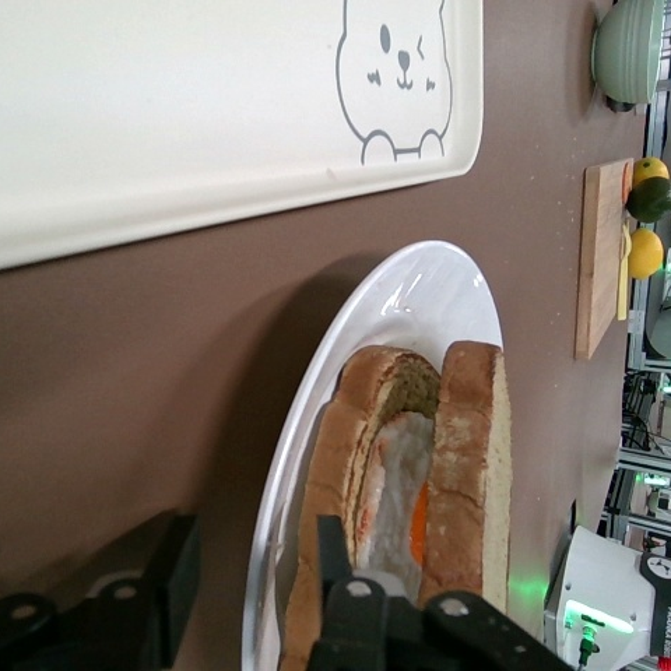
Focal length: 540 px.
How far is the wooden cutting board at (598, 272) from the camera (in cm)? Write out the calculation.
Real size ~ 24.1 cm
Endpoints: (590, 357), (609, 163)
Size in pixels = sqrt((609 - 590)**2 + (357 - 163)**2) = 195 px
Distance from the camera = focal length * real size / size in pixels = 540 * 24.1 / 195 = 66.7 cm
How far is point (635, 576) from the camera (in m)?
0.68
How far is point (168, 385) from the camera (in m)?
0.15
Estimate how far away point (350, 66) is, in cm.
20.4
